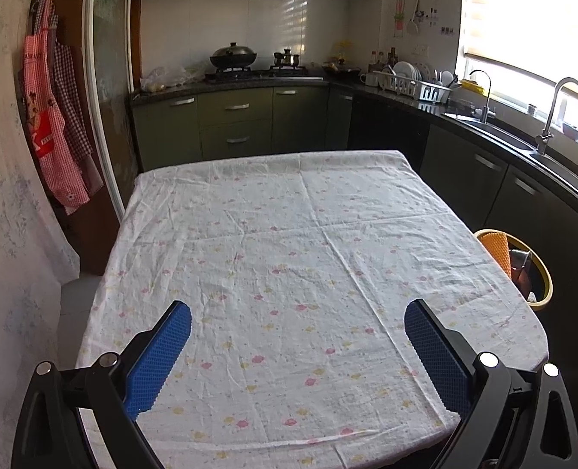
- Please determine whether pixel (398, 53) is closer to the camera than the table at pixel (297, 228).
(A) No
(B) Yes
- A
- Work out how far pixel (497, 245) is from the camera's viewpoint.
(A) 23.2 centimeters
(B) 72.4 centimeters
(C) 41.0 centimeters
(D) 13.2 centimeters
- C
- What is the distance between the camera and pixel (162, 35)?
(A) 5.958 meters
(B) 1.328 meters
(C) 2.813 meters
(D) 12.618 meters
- B
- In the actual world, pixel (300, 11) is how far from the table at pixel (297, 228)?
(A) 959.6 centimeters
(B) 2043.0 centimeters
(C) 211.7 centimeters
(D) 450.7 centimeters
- C
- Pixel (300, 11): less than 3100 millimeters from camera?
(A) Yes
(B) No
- A
